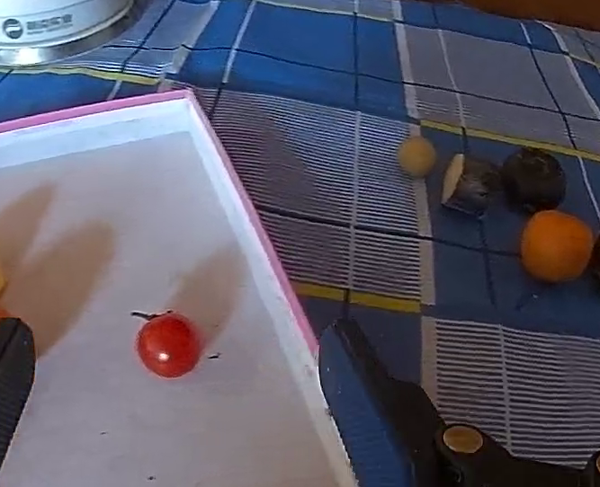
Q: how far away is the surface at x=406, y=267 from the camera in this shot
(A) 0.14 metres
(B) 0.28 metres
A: B
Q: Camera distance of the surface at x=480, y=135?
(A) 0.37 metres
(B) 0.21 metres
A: A
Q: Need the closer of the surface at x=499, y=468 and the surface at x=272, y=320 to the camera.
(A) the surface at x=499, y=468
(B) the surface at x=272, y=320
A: A
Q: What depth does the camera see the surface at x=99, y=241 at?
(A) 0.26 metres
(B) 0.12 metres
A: A
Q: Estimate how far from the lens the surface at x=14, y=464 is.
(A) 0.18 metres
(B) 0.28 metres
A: A
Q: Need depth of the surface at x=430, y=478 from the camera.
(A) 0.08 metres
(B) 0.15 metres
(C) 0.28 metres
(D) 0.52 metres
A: A
